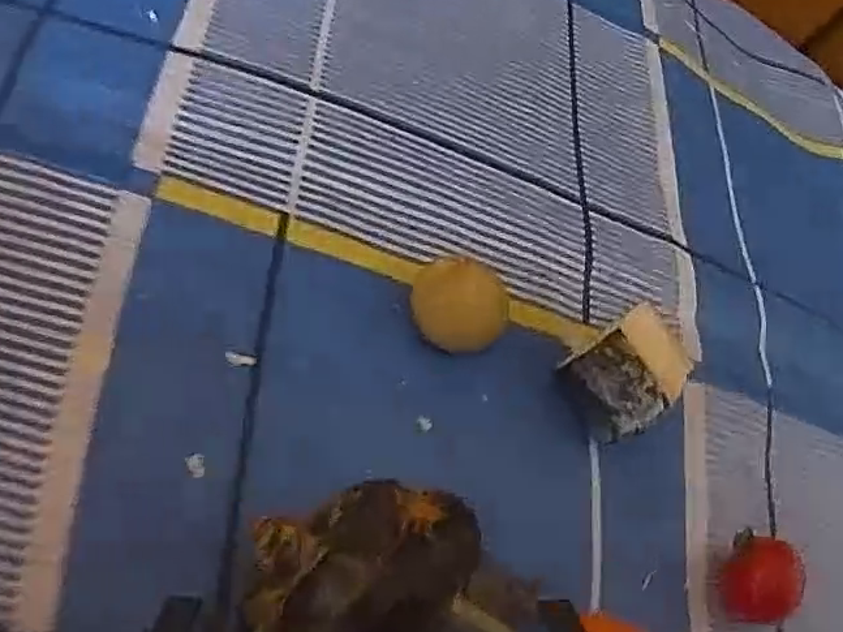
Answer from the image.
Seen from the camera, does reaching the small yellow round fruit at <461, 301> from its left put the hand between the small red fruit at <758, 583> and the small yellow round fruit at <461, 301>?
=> No.
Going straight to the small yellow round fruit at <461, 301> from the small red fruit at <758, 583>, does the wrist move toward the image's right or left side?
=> Left.
